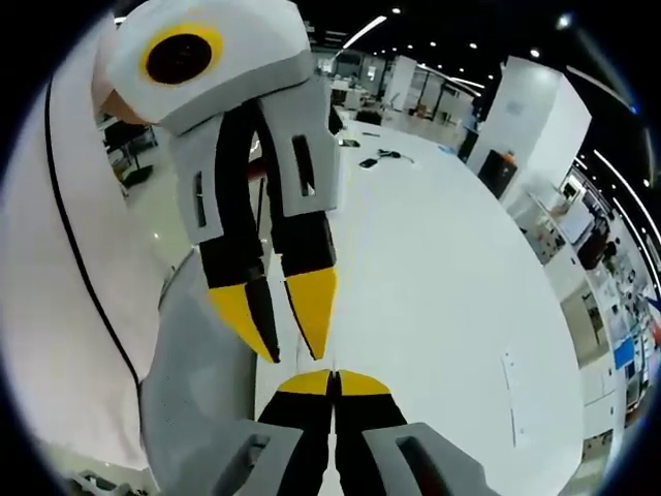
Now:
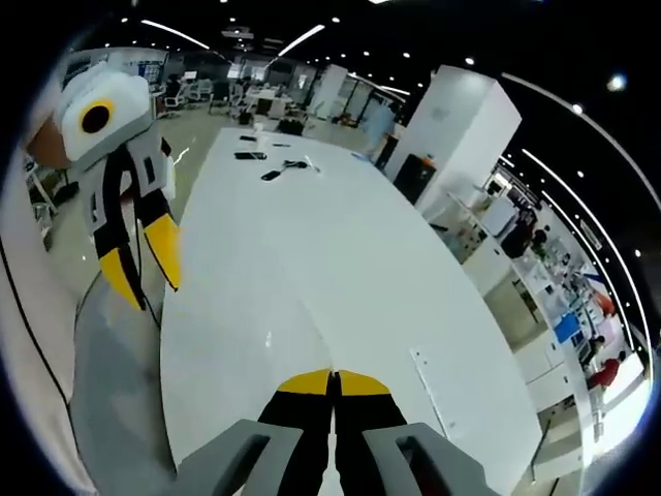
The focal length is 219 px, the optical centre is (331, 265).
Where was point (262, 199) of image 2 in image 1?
[360, 189]
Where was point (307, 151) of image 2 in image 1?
[396, 141]
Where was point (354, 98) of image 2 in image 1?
[427, 90]
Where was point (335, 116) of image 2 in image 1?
[410, 108]
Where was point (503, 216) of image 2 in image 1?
[580, 223]
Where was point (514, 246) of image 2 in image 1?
[589, 257]
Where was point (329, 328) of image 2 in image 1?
[436, 320]
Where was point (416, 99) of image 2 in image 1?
[492, 92]
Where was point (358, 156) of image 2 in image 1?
[445, 149]
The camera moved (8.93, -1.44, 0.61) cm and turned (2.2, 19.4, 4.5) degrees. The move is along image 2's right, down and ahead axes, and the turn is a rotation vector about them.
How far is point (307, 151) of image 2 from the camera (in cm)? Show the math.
In image 1: (396, 141)
Lens distortion: too large to triangulate
Estimated depth ≈ 126.4 cm
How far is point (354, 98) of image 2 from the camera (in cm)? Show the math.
In image 1: (427, 90)
Lens distortion: too large to triangulate
Estimated depth ≈ 490.0 cm
